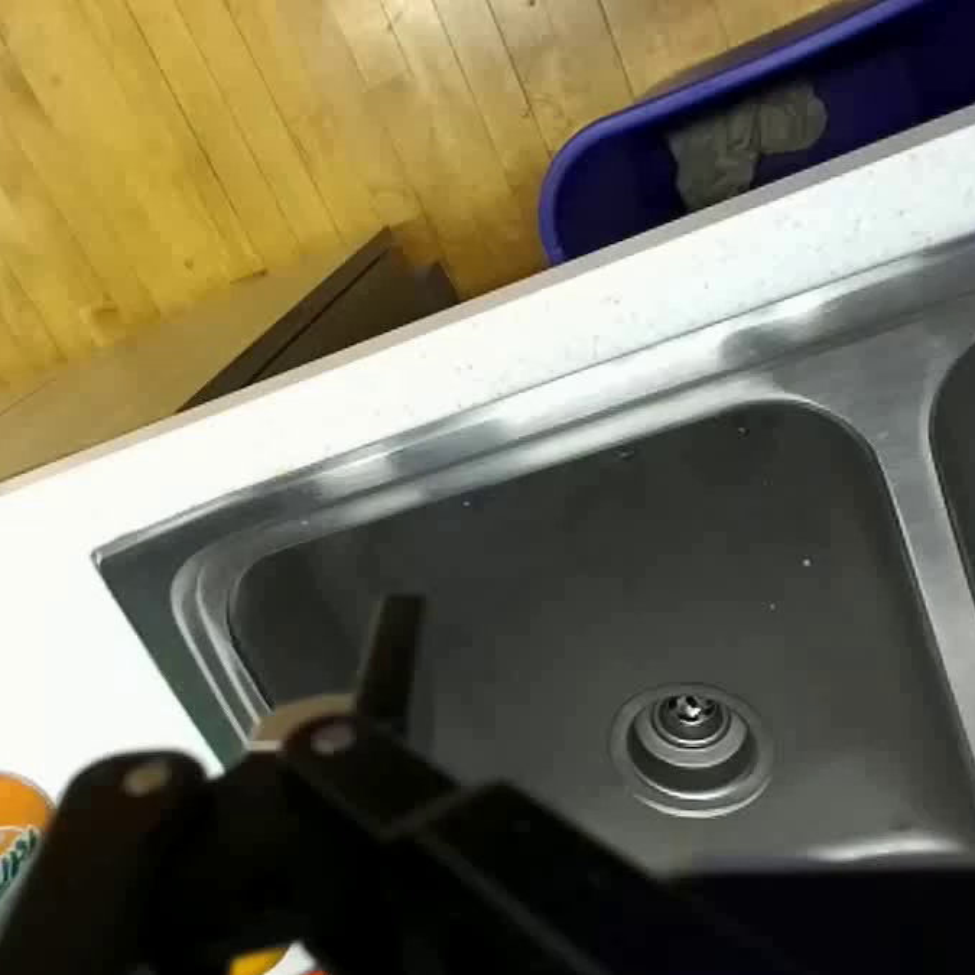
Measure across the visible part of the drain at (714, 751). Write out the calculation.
Real size: about 11.2 cm
Opposite edges: (610, 745), (771, 755)
Size in the image = sqrt((771 - 610)^2 + (755 - 745)^2) = 161 px
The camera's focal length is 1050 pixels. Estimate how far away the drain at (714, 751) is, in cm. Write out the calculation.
Depth = focal length * real size / size in the image = 1050 * 11.2 / 161 = 73.0 cm
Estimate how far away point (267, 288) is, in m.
1.207
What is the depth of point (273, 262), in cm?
138.1
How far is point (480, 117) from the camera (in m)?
1.250
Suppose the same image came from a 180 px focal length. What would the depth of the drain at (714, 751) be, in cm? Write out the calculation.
Depth = focal length * real size / size in the image = 180 * 11.2 / 161 = 12.5 cm
